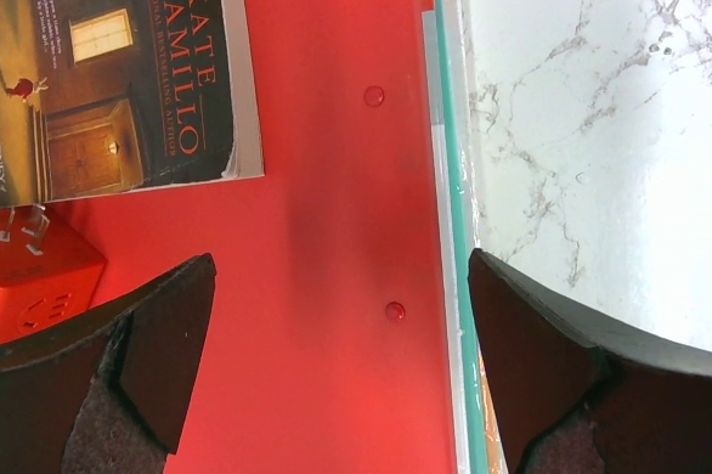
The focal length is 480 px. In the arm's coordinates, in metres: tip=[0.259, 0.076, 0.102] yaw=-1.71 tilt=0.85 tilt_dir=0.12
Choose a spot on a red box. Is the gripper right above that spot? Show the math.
Red box: pixel (10, 291)
Where the gripper would land: (373, 243)
Gap right in the image ~ -0.167 m
Gap up in the image ~ -0.024 m
Image right, in the arm's axes = (cos(yaw), sin(yaw)) = (cos(-1.71), sin(-1.71)) = (-0.139, -0.990)
Image up, in the arm's axes = (-sin(yaw), cos(yaw)) = (0.990, -0.139)
Move = gap right * image right + gap up * image up = -0.167 * (-0.139, -0.990) + (-0.024) * (0.990, -0.139) = (-0.001, 0.169) m
New position = tip + move = (0.259, 0.076) + (-0.001, 0.169) = (0.258, 0.245) m
Length of the move = sqrt((-0.001)**2 + 0.169**2) = 0.169 m
Lined up (within 0.02 m)? 0.169 >= 0.02, so no
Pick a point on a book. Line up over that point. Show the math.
Book: pixel (101, 51)
Where the gripper would land: (373, 243)
Gap right in the image ~ -0.133 m
Gap up in the image ~ 0.087 m
Image right, in the arm's axes = (cos(yaw), sin(yaw)) = (cos(-1.71), sin(-1.71)) = (-0.139, -0.990)
Image up, in the arm's axes = (-sin(yaw), cos(yaw)) = (0.990, -0.139)
Move = gap right * image right + gap up * image up = -0.133 * (-0.139, -0.990) + 0.087 * (0.990, -0.139) = (0.105, 0.120) m
New position = tip + move = (0.259, 0.076) + (0.105, 0.120) = (0.364, 0.196) m
Length of the move = sqrt(0.105**2 + 0.120**2) = 0.159 m
Lined up to begin with (within 0.02 m)? 0.159 >= 0.02, so no
